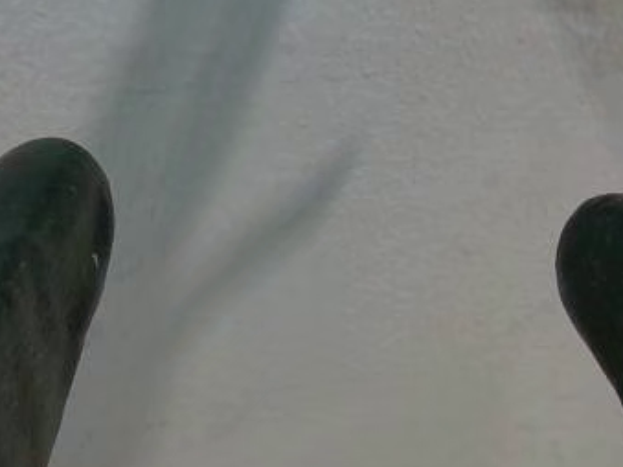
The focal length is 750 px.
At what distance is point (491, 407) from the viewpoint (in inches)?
17.92

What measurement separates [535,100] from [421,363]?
5.99 inches

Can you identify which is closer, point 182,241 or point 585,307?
point 585,307

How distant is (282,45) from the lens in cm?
25.3

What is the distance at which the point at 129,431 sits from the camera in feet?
1.11

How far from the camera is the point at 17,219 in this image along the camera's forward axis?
78mm

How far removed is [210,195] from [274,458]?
0.577 ft

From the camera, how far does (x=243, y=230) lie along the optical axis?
0.30m

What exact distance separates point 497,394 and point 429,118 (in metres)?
0.21

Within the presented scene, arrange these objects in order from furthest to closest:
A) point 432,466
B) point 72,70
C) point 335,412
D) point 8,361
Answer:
1. point 432,466
2. point 335,412
3. point 72,70
4. point 8,361

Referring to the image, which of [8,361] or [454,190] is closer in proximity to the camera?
[8,361]

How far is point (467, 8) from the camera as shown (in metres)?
0.28

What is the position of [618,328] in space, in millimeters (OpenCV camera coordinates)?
(37, 11, 92)

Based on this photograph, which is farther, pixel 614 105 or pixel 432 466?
pixel 432 466

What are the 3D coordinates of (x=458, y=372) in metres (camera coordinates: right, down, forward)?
(0.080, 0.075, 0.420)

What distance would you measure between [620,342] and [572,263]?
14 millimetres

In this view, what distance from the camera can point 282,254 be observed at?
0.31 meters

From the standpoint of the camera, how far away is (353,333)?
1.191ft

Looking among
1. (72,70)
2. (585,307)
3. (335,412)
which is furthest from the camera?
(335,412)

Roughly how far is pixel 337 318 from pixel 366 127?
10.1 cm

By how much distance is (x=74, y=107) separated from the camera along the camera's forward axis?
9.24 inches

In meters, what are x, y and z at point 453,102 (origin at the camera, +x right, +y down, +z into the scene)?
(0.057, -0.053, 0.301)

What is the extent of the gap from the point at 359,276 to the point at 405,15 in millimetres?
123
